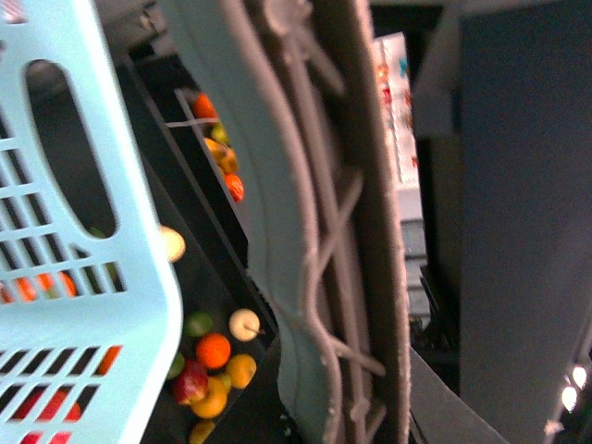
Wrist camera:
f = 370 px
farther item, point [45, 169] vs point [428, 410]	point [45, 169]
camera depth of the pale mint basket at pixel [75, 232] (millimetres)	229
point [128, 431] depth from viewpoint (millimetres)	194
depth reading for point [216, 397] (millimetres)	818
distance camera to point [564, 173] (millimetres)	240
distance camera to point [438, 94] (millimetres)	230
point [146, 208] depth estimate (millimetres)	240
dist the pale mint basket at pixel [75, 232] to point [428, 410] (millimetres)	231
